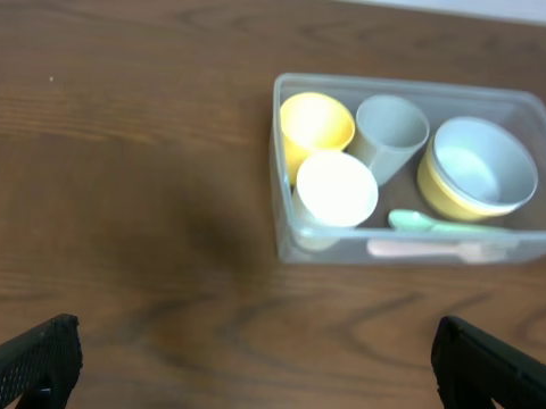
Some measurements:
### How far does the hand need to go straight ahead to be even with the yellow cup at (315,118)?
Around 13.1 inches.

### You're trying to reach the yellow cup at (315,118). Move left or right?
Right.

